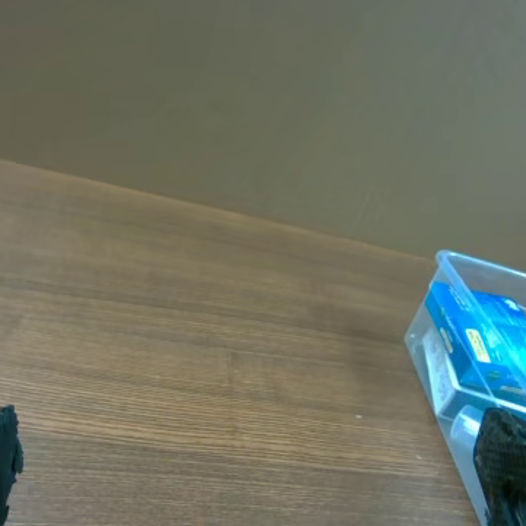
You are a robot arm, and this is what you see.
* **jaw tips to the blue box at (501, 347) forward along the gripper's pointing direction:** 23.0 centimeters.
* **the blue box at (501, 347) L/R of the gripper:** Right.
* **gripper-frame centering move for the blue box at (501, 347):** Right by 19.4 centimeters, down by 14.6 centimeters.
